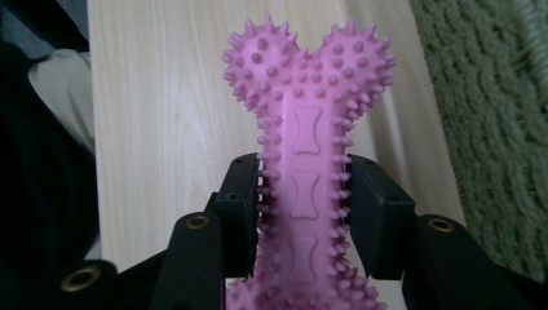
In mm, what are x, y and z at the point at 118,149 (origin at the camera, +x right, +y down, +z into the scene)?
(-108, -4, 195)

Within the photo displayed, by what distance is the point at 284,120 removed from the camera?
0.259 ft

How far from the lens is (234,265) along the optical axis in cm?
7.2

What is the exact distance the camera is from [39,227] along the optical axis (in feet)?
0.823

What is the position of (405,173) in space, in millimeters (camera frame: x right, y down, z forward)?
(82, 12, 174)

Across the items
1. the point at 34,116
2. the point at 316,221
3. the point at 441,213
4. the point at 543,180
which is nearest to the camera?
the point at 316,221

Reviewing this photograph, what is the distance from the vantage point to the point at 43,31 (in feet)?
1.427

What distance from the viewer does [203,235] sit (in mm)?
61

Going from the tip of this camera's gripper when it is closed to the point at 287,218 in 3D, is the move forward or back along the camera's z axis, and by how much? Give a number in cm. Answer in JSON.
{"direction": "back", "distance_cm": 3.6}

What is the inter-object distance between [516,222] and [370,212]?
0.105 meters

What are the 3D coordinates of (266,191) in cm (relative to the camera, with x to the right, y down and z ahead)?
(-0.2, 1.0, 8.0)

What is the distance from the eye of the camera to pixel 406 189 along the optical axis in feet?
0.566

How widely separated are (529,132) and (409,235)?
0.095 metres

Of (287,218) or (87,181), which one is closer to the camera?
(287,218)

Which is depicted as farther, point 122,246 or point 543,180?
point 122,246

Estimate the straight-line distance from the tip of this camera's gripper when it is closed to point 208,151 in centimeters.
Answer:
9.3

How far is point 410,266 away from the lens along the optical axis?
0.215 ft

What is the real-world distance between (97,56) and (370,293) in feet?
0.770

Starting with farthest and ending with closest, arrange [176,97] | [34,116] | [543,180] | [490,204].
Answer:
1. [34,116]
2. [176,97]
3. [490,204]
4. [543,180]

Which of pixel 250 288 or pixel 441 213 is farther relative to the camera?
pixel 441 213

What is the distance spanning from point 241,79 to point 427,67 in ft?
0.502

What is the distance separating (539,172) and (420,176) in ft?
0.201

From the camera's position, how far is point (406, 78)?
184 mm

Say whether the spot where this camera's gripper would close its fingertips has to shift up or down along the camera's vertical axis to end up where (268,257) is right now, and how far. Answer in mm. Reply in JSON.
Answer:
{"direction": "down", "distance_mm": 22}

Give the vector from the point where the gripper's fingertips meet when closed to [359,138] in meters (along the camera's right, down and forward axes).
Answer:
(0.047, -0.017, 0.068)

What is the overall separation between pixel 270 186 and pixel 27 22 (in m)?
0.540

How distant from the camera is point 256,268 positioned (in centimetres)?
8.0
